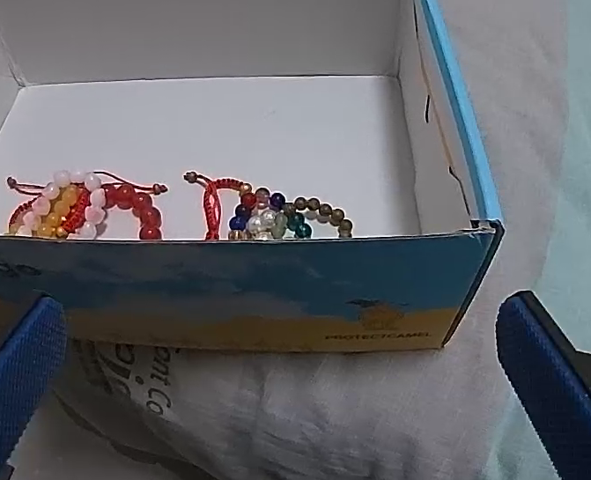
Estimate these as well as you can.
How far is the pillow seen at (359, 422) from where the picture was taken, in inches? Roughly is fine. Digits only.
11
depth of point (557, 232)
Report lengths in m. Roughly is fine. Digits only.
0.32
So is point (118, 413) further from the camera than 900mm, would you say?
no
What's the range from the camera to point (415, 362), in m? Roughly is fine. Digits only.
0.28
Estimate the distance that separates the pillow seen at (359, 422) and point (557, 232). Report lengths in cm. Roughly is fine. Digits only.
17
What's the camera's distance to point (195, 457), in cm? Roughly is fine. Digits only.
38
